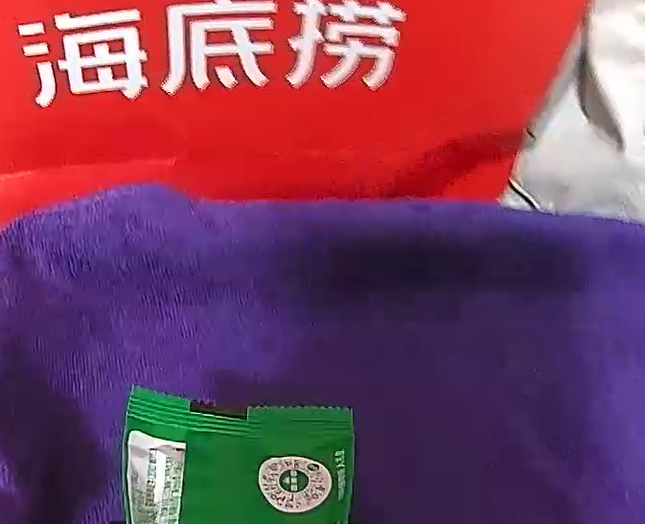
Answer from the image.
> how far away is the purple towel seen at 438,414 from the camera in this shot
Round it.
7 inches
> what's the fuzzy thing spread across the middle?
a purple cloth, looks like a towel
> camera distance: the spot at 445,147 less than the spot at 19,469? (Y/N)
N
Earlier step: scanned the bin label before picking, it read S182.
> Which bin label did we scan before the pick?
S182
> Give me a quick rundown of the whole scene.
A purple cloth fills most of the view, with a small green sealed packet near the bottom edge. Behind the cloth is a red item with large Chinese characters, and there's something silvery-white at the upper right.
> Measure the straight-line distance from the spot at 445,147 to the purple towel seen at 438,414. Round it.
3 inches
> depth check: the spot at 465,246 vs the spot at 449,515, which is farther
The spot at 465,246
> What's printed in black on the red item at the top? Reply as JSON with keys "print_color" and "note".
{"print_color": "white", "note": "The printing on the red item is white Chinese characters, not black."}
